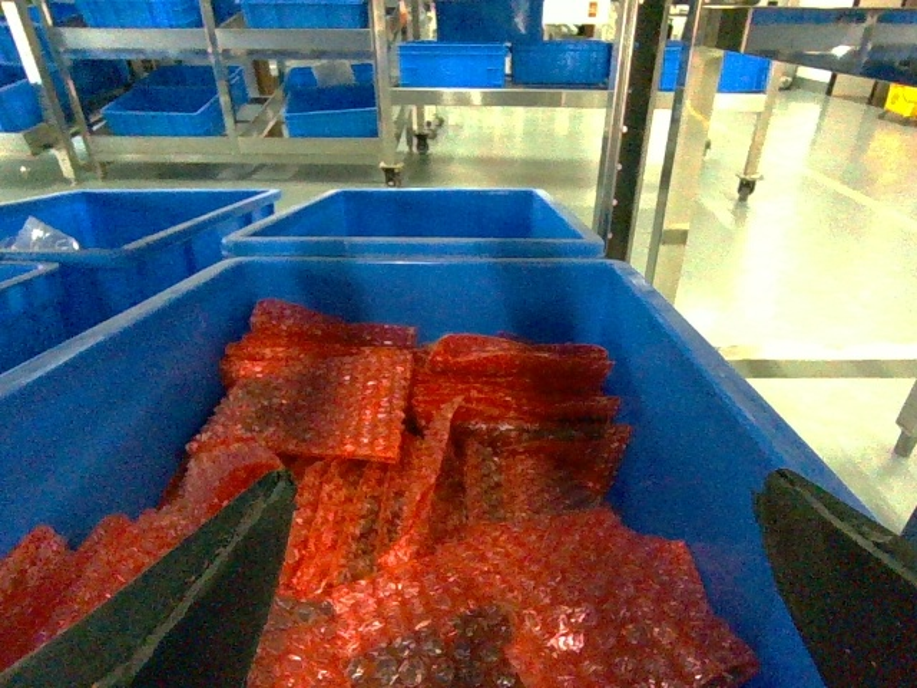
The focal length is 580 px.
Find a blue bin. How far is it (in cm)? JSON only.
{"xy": [479, 221], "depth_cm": 95.7}
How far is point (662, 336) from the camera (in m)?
0.346
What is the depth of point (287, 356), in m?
0.450
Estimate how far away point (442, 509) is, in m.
0.317
